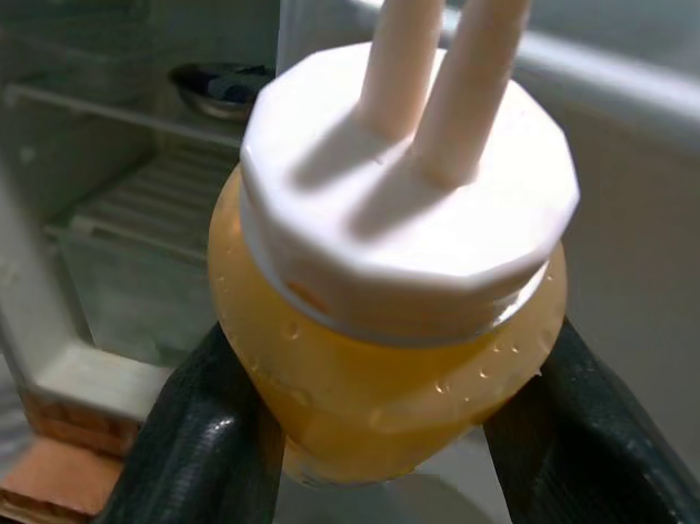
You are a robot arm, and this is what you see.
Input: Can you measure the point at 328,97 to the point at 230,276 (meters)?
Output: about 0.028 meters
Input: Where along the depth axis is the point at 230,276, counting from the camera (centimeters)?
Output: about 6.1 centimeters
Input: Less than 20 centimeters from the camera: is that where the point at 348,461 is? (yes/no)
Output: yes
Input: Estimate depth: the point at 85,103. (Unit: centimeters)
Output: about 45.5 centimeters
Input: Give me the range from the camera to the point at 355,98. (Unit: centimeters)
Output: about 6.1 centimeters
